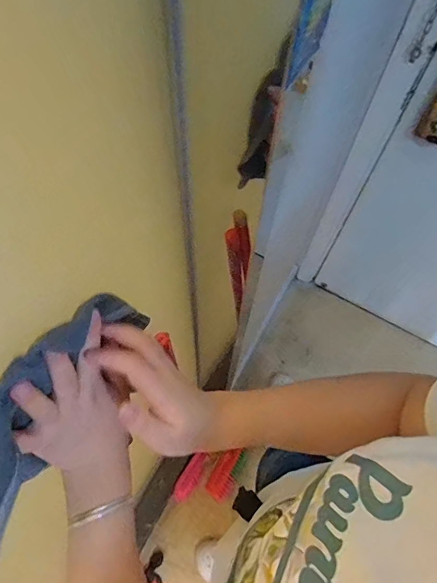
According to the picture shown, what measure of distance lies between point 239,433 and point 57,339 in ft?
0.701

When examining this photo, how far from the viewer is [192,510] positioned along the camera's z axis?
50.88 inches

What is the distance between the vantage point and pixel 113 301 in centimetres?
36.6

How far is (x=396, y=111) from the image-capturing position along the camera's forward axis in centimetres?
92.0

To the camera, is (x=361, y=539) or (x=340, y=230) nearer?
(x=361, y=539)

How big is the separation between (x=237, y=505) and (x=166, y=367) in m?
0.289

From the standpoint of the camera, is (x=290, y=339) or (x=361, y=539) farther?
(x=290, y=339)

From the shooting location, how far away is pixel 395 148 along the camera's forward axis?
1011 mm

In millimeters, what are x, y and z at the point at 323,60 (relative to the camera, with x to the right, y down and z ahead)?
(239, -531, 924)

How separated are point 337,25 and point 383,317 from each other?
42.79 inches

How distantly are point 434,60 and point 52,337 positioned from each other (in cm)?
88.1

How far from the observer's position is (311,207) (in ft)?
4.507

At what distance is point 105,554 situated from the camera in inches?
13.82

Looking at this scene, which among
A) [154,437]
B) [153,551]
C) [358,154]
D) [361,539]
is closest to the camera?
[361,539]

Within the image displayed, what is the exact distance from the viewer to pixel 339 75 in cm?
95.5

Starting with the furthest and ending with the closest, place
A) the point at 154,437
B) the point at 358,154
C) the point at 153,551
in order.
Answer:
the point at 153,551, the point at 358,154, the point at 154,437

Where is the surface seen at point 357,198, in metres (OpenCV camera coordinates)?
(0.417, -0.287, 1.256)

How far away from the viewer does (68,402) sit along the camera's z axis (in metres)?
0.350

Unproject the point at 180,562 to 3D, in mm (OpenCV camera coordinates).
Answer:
(-115, 780, 1256)

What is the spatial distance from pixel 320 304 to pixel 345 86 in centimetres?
86.1

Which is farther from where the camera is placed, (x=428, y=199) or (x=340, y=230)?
(x=340, y=230)

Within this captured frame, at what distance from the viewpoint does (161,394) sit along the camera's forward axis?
36.4cm

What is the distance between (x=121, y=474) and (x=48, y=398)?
0.112 metres
